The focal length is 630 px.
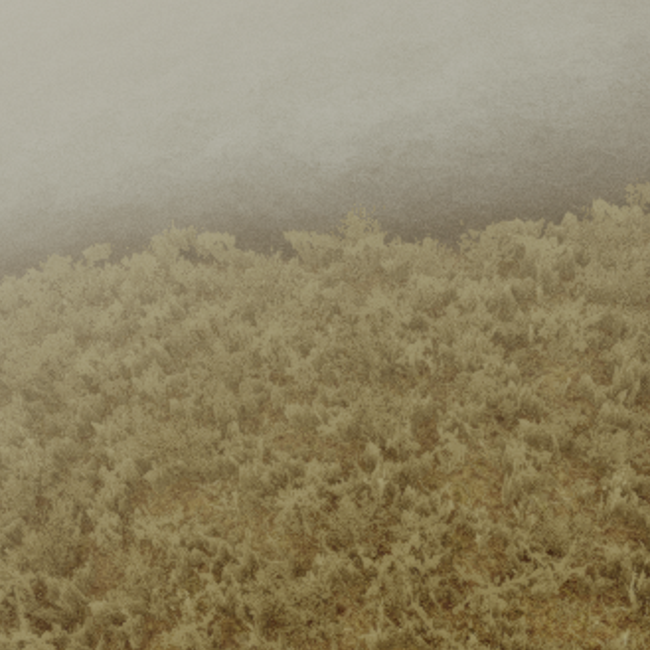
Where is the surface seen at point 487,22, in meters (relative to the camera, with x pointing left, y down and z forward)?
(-3.54, -6.85, 14.93)

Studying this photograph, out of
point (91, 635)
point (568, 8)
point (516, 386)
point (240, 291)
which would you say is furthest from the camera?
point (568, 8)

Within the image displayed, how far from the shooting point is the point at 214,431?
626 cm

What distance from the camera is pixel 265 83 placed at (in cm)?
1448

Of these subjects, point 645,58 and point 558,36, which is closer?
point 645,58

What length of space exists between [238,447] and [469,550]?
7.27 feet

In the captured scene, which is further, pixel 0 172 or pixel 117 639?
pixel 0 172

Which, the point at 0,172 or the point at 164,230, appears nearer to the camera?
the point at 164,230

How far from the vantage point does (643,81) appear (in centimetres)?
1143

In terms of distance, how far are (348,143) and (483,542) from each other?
8004mm

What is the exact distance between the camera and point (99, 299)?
867cm

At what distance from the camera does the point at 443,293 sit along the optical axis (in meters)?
7.91

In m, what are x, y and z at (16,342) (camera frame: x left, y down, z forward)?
(3.86, 0.22, 7.42)

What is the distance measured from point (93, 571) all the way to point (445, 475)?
3.33 m

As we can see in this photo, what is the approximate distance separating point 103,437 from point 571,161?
7.69 m

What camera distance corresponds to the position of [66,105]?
51.4ft

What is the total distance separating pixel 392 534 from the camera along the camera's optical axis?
5.32 m

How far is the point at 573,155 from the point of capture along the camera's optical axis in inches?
392

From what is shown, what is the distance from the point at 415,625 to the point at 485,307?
11.5 feet

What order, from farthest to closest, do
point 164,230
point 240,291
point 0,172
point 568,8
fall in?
point 568,8, point 0,172, point 164,230, point 240,291

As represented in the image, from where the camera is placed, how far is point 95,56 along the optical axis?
18.6m

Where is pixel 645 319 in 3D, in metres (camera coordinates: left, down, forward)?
(-3.05, -0.06, 6.65)

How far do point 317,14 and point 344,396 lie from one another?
570 inches
